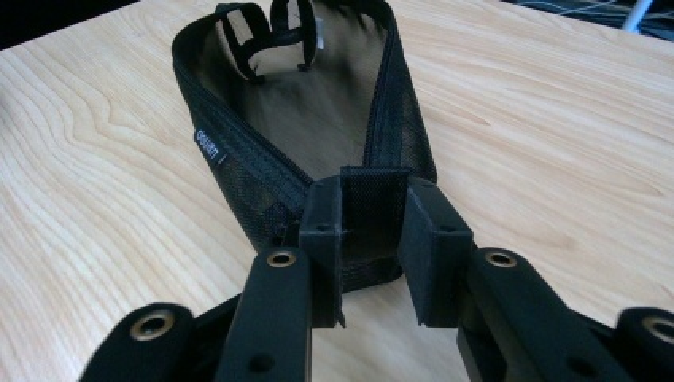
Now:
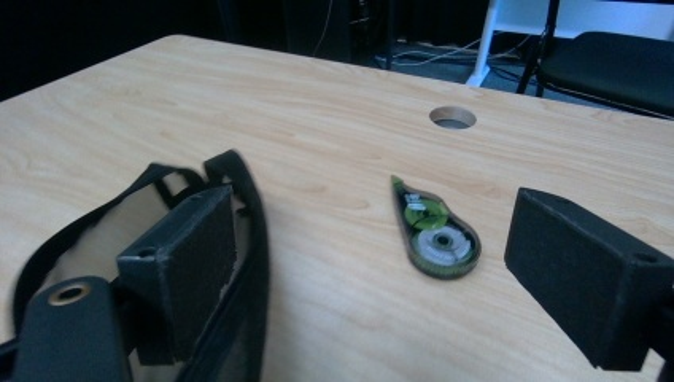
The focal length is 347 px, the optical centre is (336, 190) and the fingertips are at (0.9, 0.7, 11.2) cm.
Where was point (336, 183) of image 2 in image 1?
[591, 235]
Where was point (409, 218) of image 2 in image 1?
out of view
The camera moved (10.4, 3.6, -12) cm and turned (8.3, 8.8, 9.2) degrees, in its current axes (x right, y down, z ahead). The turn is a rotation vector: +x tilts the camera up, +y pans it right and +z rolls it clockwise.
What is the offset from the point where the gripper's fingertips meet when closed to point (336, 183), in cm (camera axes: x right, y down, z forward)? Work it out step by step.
In image 1: (591, 235)
Lens distortion: small
Corrected for the turn = (591, 235) rotated by (-8.3, -8.8, -9.2) degrees = (528, 246)
Shift in x = 528 − 336 = 192 px
Pixels from centre = 528 − 336 = 192 px
Depth = (focal length × move right − pixels from centre × move ahead) / shift = (347 × 10.4 − 192 × (-12)) / 192 = (3608.8 − (-2304)) / 192 = 5912.8 / 192 = 30.8 cm
Right of the camera = (x − centre x) × depth / focal length = (336 − 336) × 30.8 / 347 = 0.0 cm
Down from the camera = (y − centre y) × depth / focal length = (183 − 190) × 30.8 / 347 = -0.6 cm
Offset = (right, down, depth) − fingertips = (0.0, -0.6, 30.8) − (0.9, 0.7, 11.2) = (-0.9, -1.3, 19.6) cm
Between the fingers? no
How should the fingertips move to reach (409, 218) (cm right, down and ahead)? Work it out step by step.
In image 1: out of view, so can't triangulate
Depth by eye ≈ 25.3 cm
Right of the camera = (x − centre x) × depth / focal length = (409 − 336) × 25.3 / 347 = 5.3 cm
Down from the camera = (y − centre y) × depth / focal length = (218 − 190) × 25.3 / 347 = 2.0 cm
Offset = (right, down, depth) − fingertips = (5.3, 2.0, 25.3) − (0.9, 0.7, 11.2) = (4.4, 1.3, 14.1) cm
Between the fingers? no
